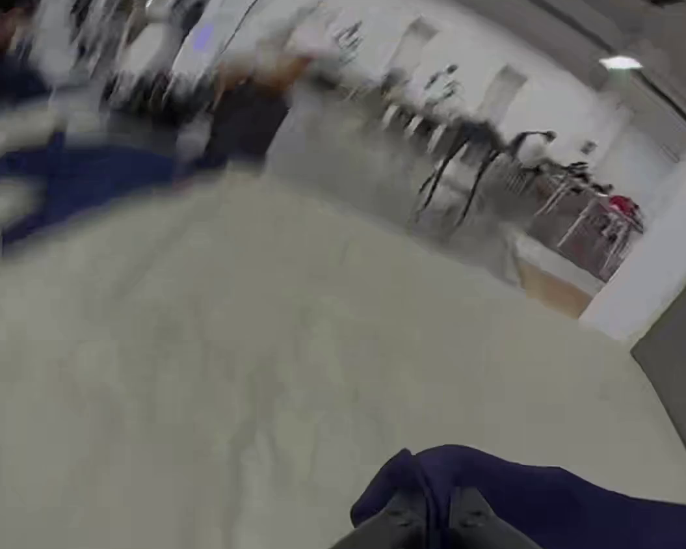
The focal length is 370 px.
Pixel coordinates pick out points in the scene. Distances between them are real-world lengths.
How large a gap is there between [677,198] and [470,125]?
1848mm

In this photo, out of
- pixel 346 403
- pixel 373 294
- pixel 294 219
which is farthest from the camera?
pixel 294 219

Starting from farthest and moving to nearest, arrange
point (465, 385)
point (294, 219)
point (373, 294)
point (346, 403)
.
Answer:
point (294, 219)
point (373, 294)
point (465, 385)
point (346, 403)

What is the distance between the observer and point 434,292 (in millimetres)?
695

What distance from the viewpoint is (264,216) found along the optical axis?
0.706 metres

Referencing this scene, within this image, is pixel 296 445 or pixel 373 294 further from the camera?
pixel 373 294

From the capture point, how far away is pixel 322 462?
334 millimetres

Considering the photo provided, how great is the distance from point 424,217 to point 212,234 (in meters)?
2.230

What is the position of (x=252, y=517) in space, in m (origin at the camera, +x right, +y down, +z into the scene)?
(-0.090, 0.199, 0.269)

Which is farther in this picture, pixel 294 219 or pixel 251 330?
pixel 294 219

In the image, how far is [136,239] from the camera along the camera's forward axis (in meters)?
0.524

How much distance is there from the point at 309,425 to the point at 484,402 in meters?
0.260

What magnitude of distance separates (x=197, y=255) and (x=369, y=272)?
0.963ft

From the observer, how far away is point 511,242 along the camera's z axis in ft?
9.728

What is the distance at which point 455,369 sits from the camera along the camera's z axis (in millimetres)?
518

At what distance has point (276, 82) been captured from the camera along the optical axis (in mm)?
1063

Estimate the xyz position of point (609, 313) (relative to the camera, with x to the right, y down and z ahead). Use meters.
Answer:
(0.990, 0.115, 1.133)

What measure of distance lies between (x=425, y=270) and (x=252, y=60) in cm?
81.1

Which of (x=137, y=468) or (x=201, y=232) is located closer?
(x=137, y=468)

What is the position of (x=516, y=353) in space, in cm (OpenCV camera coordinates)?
(31.5, 14.1, 61.2)

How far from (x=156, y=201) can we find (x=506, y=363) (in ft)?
2.232

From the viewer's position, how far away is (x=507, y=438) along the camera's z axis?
42.5 cm

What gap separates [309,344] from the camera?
469mm
